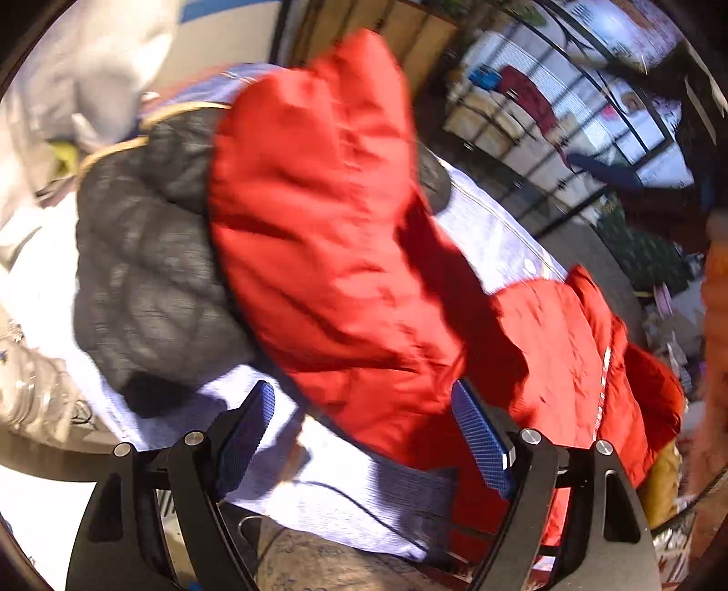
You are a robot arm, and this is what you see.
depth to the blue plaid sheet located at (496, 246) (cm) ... 49.0
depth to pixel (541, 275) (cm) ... 51.1
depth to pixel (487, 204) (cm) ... 53.3
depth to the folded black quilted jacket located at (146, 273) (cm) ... 17.0
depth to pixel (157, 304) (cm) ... 17.3
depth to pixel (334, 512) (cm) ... 24.7
